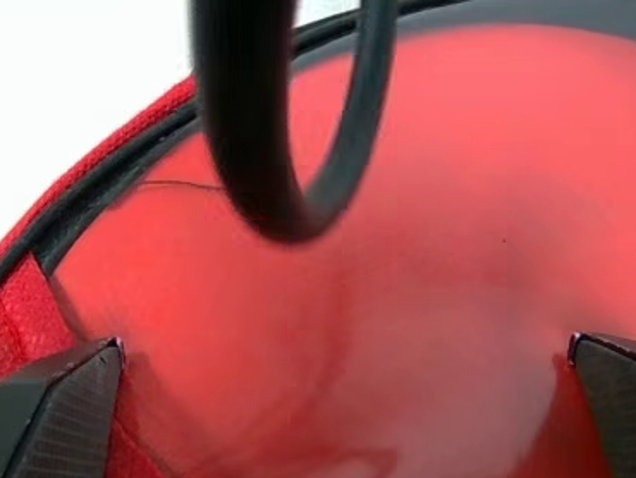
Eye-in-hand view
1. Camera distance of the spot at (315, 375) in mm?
That's 100 mm.
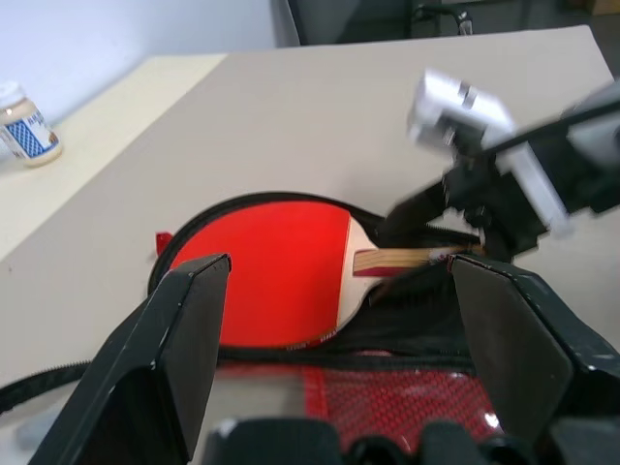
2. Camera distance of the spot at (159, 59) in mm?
That's 829 mm.
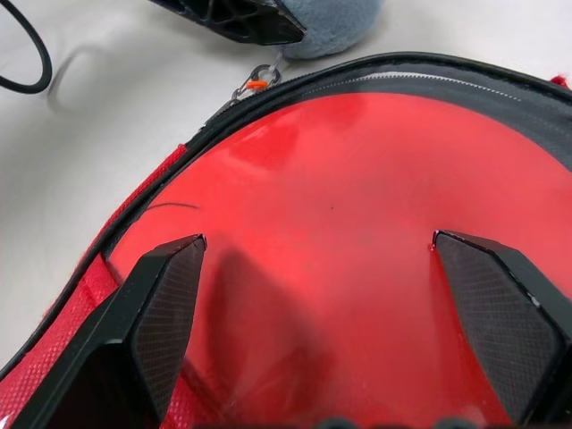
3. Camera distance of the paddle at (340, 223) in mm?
That's 114 mm.
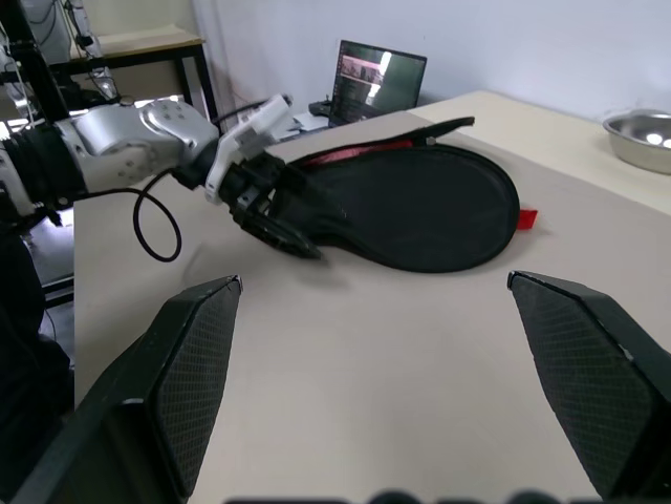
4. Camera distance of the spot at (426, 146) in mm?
That's 540 mm.
